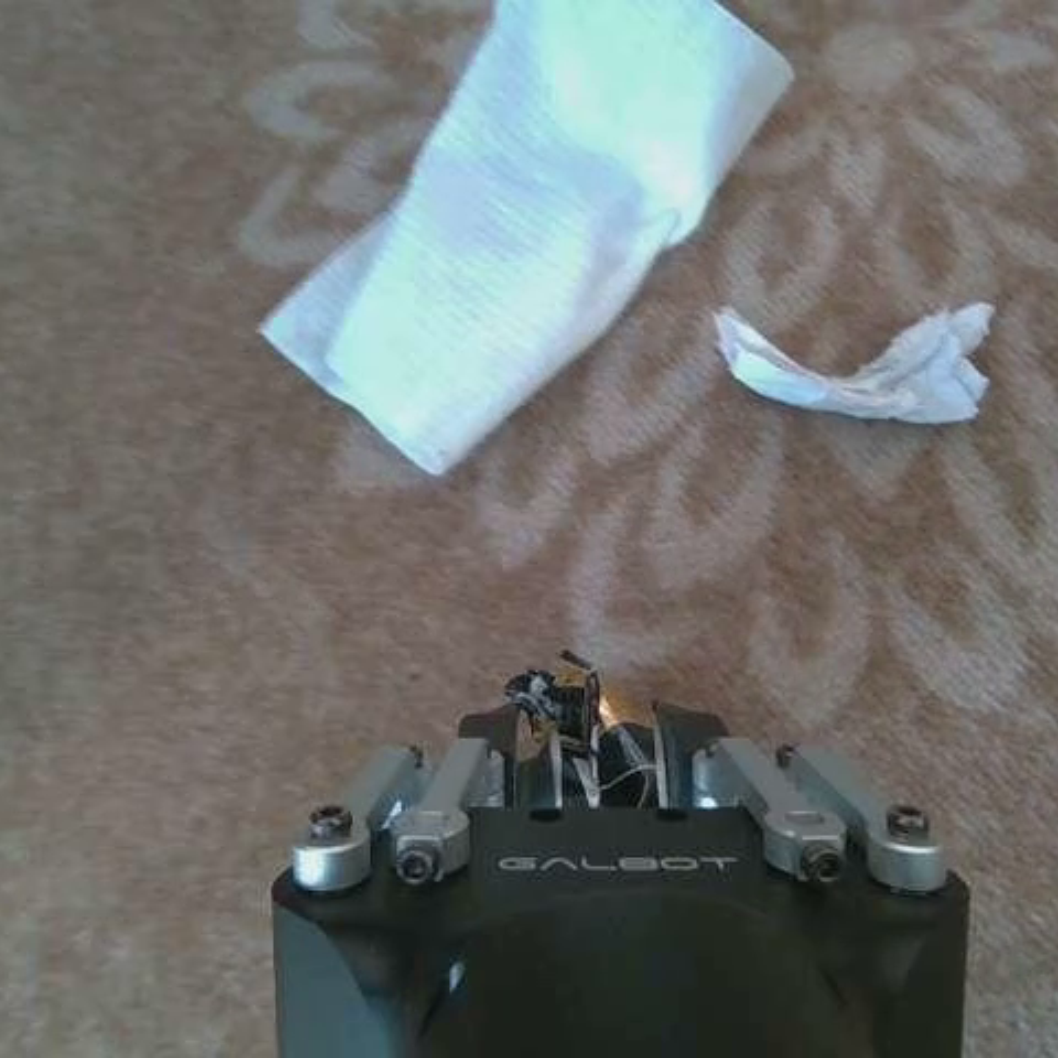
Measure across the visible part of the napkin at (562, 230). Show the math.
Real span ≈ 8.3 cm
Edges: (430, 134), (638, 285)
Apparent span = sqrt((638 - 430)^2 + (285 - 134)^2) = 257 px
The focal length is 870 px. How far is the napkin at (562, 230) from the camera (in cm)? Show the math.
Depth = focal length * real span / apparent span = 870 * 8.3 / 257 = 28.1 cm
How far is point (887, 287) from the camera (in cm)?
27.4
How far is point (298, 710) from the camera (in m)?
0.26
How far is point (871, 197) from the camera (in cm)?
28.2
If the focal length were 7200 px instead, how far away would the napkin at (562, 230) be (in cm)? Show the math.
Depth = focal length * real span / apparent span = 7200 * 8.3 / 257 = 232.5 cm
